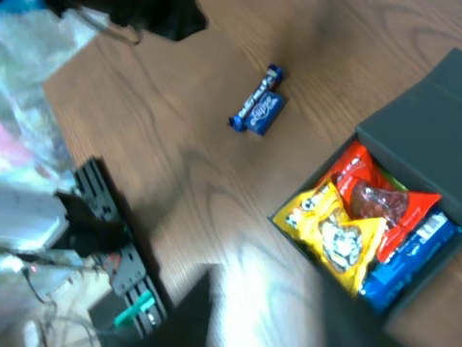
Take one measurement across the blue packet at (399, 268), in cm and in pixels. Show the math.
Actual size ≈ 14.8 cm
Endpoints: (368, 300), (448, 219)
Apparent size = √((448 − 368)² + (300 − 219)²) = 114 px
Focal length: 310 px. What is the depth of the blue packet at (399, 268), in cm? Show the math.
Distance from the camera = focal length × actual size ÷ apparent size = 310 × 14.8 ÷ 114 = 40.2 cm
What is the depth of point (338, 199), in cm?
44.1
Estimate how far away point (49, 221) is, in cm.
42.6
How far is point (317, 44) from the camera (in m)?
0.610
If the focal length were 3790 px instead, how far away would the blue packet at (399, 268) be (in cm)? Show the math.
Distance from the camera = focal length × actual size ÷ apparent size = 3790 × 14.8 ÷ 114 = 492.0 cm
